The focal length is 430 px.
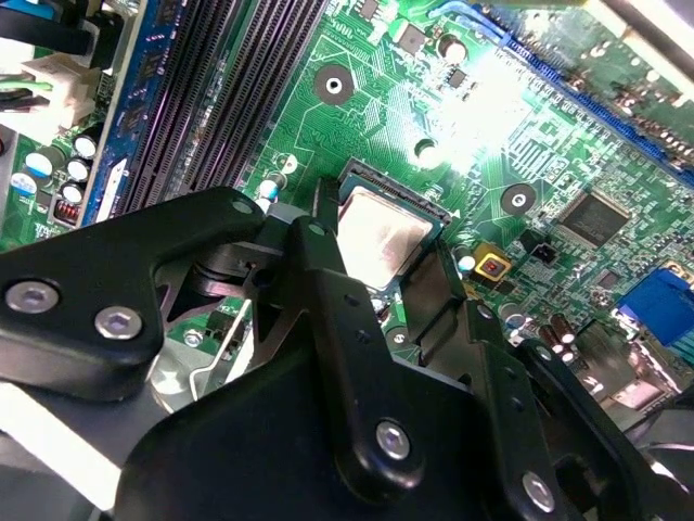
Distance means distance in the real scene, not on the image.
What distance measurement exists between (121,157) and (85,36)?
0.105 feet

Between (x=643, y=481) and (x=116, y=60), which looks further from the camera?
(x=116, y=60)

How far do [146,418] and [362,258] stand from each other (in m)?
0.098

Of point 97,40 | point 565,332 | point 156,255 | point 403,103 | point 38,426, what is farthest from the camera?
point 565,332

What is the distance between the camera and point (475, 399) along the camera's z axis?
8.9 centimetres

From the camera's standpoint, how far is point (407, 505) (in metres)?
0.063

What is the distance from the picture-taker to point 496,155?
142mm

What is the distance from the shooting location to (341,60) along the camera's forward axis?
0.126 m

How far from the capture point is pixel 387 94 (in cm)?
13.2

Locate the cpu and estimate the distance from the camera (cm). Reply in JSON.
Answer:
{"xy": [380, 237], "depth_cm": 14.9}

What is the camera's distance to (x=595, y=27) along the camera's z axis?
2.47 inches

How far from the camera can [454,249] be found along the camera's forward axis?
0.529ft

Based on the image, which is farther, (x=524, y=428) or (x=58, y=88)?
(x=58, y=88)

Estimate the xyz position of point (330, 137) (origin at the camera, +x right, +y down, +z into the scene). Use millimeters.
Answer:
(-5, -39, 138)

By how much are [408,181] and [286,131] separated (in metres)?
0.044

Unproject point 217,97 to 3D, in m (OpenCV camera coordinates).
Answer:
(-0.039, -0.049, 0.130)

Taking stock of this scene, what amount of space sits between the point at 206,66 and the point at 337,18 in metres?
0.040

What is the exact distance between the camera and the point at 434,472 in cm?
7.0
